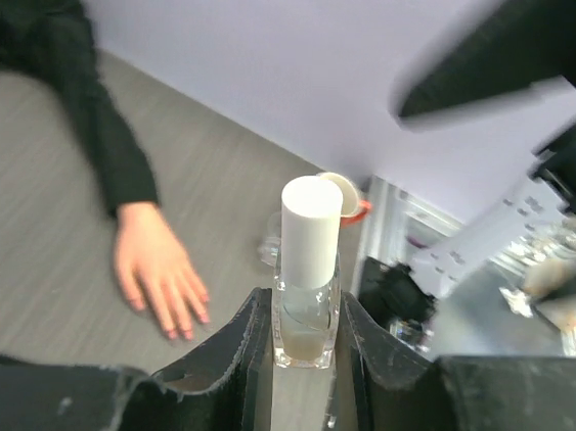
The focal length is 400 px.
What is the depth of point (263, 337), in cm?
10.7
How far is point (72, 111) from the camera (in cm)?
56.2
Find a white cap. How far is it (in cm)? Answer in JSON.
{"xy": [313, 198], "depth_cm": 9.8}
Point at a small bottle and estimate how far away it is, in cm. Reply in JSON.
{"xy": [306, 280], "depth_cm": 11.1}
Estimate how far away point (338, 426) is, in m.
0.535
